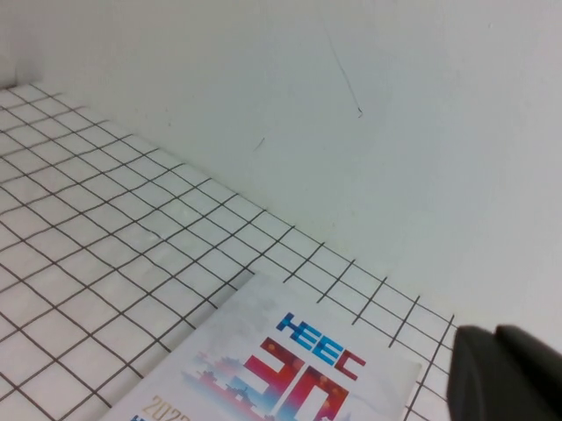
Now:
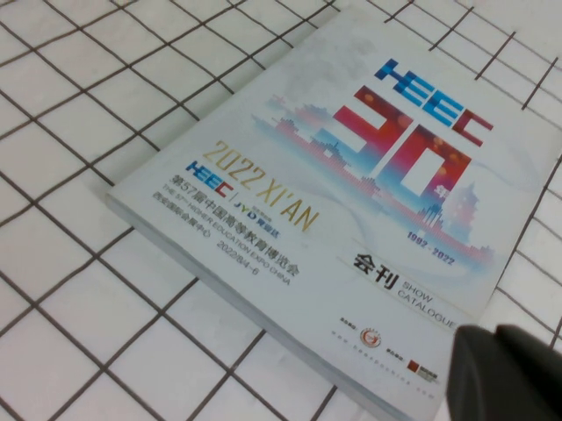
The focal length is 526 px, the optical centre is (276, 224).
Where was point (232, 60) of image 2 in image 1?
[169, 323]
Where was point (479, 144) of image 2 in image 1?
[355, 378]
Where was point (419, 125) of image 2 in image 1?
[309, 366]
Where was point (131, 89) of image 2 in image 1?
[90, 354]
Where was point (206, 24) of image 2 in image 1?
[152, 294]
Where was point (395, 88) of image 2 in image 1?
[291, 336]
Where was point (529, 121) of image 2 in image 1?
[393, 356]
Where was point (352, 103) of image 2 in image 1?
[258, 353]
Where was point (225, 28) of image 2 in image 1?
[166, 296]
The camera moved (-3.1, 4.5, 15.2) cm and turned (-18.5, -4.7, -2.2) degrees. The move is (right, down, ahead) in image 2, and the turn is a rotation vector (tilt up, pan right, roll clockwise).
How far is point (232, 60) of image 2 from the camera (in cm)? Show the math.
Same point in image 1: (169, 323)
Lens distortion: small
Without the rotation = (169, 323) rotated by (18.5, 4.7, 2.2) degrees = (214, 148)
Parallax in y = 148 − 60 = 88 px
Pixels from centre = 148 − 224 = -76 px
Depth = (focal length × move down − pixels from centre × move ahead) ÷ parallax = (526 × 4.5 − (-76) × 15.2) ÷ 88 = (2367 − (-1155.2)) ÷ 88 = 3522.2 ÷ 88 = 40.0 cm
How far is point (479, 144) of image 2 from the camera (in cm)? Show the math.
Same point in image 1: (355, 378)
Lens distortion: small
Without the rotation = (355, 378) rotated by (18.5, 4.7, 2.2) degrees = (393, 209)
Parallax in x = 393 − 479 = -86 px
Pixels from centre = 393 − 276 = 117 px
Depth = (focal length × move right − pixels from centre × move ahead) ÷ parallax = (526 × (-3.1) − 117 × 15.2) ÷ (-86) = (-1630.6 − 1778.4) ÷ (-86) = -3409 ÷ (-86) = 39.6 cm
